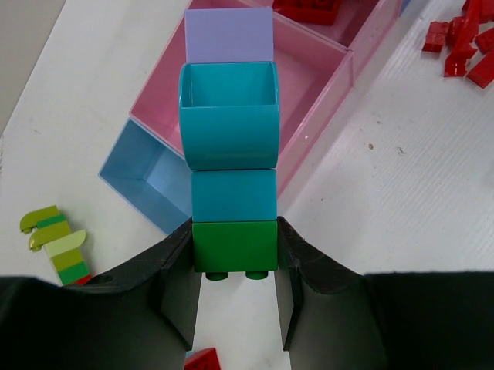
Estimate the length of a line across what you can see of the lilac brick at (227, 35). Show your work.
Physical span ≈ 3.1 cm
Edge pixels: (185, 36), (272, 34)
Apparent span = √((272 - 185)² + (36 - 34)²) = 87 px
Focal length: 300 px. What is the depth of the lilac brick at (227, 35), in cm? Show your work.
Depth = focal length · physical span / apparent span = 300 · 3.1 / 87 = 10.7 cm
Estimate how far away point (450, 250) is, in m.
0.269
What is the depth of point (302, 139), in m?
0.266
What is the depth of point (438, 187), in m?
0.274
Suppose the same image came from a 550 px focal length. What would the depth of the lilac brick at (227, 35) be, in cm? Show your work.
Depth = focal length · physical span / apparent span = 550 · 3.1 / 87 = 19.6 cm
